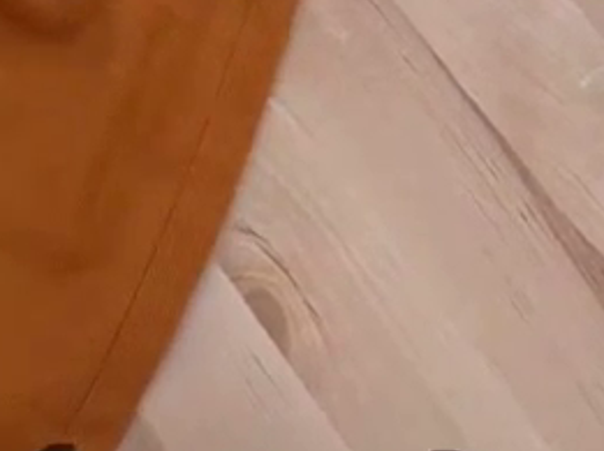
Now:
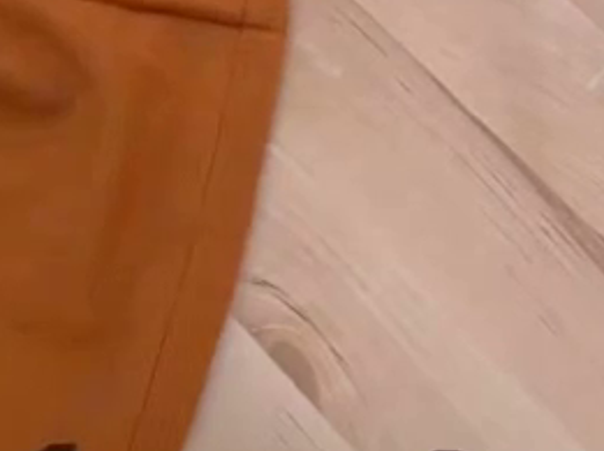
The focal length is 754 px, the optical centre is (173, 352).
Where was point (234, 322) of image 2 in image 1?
[215, 266]
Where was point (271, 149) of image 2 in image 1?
[272, 103]
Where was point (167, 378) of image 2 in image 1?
[143, 311]
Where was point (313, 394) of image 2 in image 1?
[283, 343]
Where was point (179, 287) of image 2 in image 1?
[165, 224]
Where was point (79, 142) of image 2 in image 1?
[84, 69]
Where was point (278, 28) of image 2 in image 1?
out of view
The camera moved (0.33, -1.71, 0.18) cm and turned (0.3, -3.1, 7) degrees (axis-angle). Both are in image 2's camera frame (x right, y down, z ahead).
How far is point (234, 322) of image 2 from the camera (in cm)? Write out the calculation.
In image 1: (215, 266)
Lens distortion: small
With the camera's turn undone = (215, 266) rotated by (-0.3, 3.1, -7) degrees = (245, 263)
Parallax in y = 263 - 322 = -59 px
Pixels from centre = 263 - 352 = -89 px
Depth = (focal length * move down - pixels from centre * move ahead) / parallax = (754 * (-1.71) - (-89) * 0.18) / (-59) = (-1289.34 - (-16.02)) / (-59) = -1273.32 / (-59) = 21.6 cm
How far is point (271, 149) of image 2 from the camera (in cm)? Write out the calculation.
In image 1: (272, 103)
Lens distortion: small
With the camera's turn undone = (272, 103) rotated by (-0.3, 3.1, -7) degrees = (282, 93)
Parallax in y = 93 - 149 = -56 px
Pixels from centre = 93 - 352 = -259 px
Depth = (focal length * move down - pixels from centre * move ahead) / parallax = (754 * (-1.71) - (-259) * 0.18) / (-56) = (-1289.34 - (-46.62)) / (-56) = -1242.72 / (-56) = 22.2 cm
